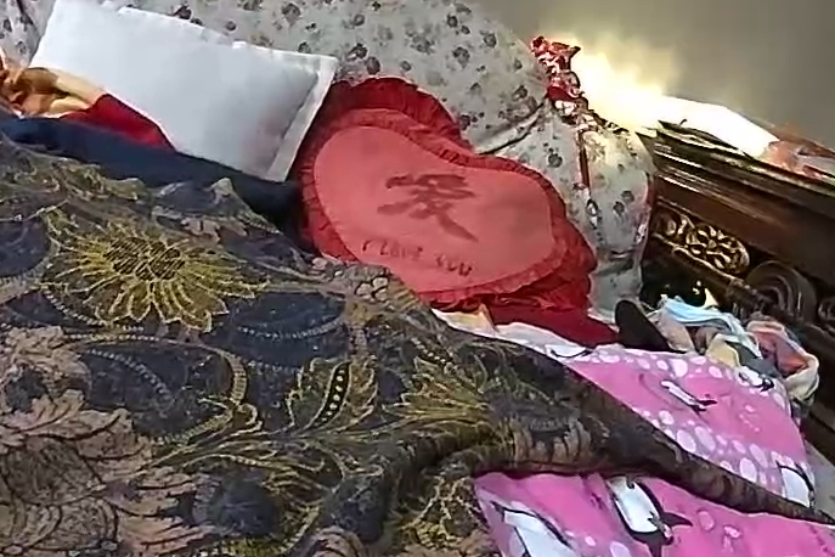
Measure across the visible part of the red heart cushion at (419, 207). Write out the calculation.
Real size ≈ 40.2 cm
Edge pixels: (302, 156), (585, 281)
Size in the image = √((585 − 302)² + (281 − 156)²) = 309 px
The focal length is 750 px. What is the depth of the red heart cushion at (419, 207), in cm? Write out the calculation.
Distance from the camera = focal length × real size / size in the image = 750 × 40.2 / 309 = 97.6 cm
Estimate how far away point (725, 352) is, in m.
0.75
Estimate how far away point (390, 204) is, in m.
0.91
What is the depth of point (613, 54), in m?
1.41
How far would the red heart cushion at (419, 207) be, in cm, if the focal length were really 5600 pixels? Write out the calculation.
Distance from the camera = focal length × real size / size in the image = 5600 × 40.2 / 309 = 728.5 cm
